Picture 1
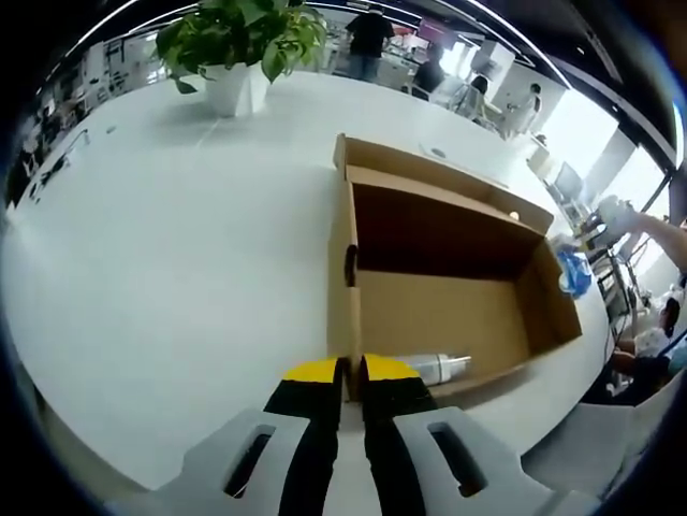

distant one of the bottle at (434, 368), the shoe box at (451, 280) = The shoe box.
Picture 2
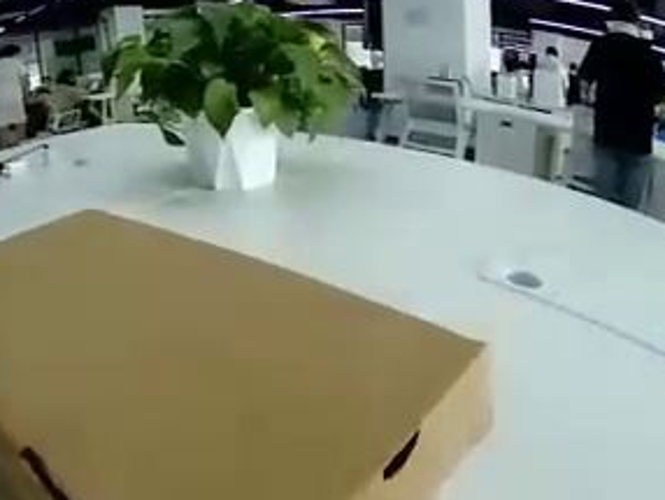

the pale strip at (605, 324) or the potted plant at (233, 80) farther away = The potted plant.
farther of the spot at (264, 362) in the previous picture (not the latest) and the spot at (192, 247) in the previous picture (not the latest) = The spot at (192, 247) in the previous picture (not the latest).
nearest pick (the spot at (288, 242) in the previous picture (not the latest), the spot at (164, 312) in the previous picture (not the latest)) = The spot at (164, 312) in the previous picture (not the latest).
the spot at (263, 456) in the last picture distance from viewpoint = 12.3 cm.
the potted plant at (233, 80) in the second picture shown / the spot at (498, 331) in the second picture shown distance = 46.6 cm.
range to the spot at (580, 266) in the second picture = 54.7 cm.
